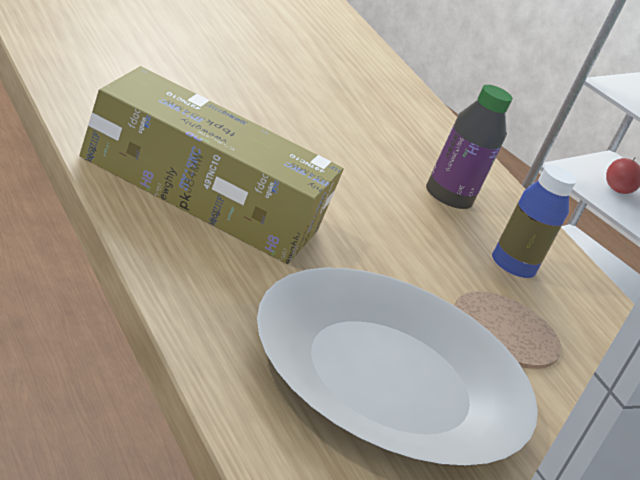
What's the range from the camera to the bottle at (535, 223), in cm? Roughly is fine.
110 cm
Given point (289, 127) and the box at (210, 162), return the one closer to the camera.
the box at (210, 162)
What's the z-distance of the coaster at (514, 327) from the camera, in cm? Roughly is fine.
104 cm
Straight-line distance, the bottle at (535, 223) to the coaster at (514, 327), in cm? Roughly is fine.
11 cm
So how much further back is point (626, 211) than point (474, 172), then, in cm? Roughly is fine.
111 cm
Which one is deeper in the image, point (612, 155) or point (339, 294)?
point (612, 155)
